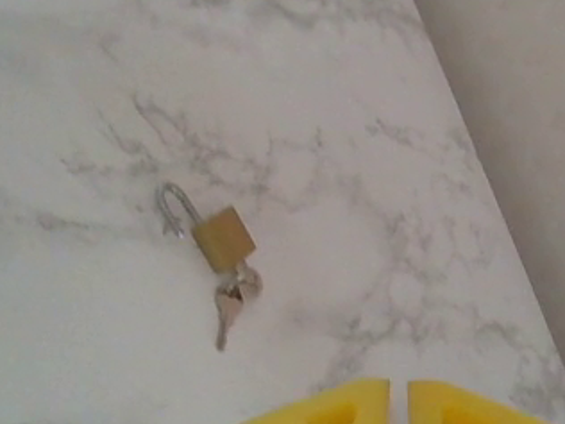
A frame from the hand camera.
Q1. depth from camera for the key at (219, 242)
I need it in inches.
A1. 12.9 inches

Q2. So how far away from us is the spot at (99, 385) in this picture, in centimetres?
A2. 26.3 centimetres

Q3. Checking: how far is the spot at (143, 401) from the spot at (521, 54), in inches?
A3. 21.4 inches

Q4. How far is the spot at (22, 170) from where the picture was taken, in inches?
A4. 10.8 inches

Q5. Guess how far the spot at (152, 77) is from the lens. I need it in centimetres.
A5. 34.7 centimetres

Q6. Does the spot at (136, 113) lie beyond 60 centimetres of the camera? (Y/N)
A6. N

